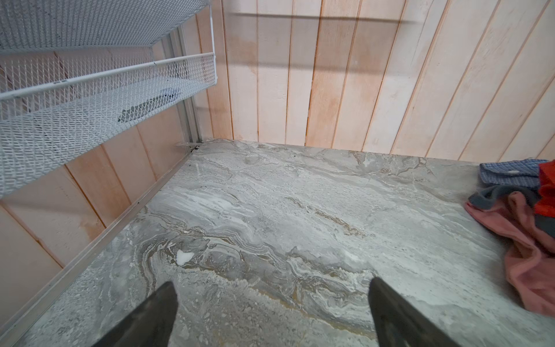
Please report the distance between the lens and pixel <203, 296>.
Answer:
approximately 19.7 cm
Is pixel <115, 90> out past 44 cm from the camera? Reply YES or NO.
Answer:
NO
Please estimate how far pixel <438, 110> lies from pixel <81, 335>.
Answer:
approximately 61.9 cm
